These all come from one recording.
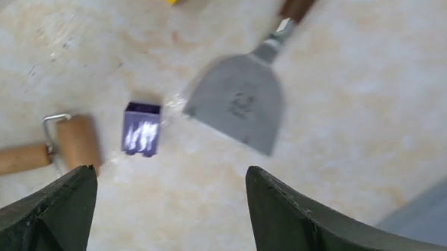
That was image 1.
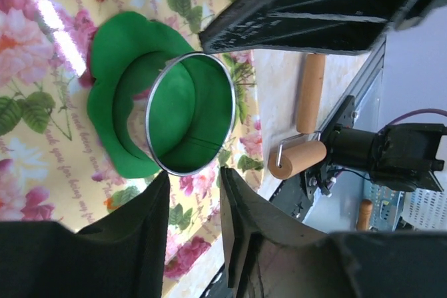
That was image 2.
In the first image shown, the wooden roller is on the left.
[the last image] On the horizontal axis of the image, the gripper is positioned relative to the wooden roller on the left.
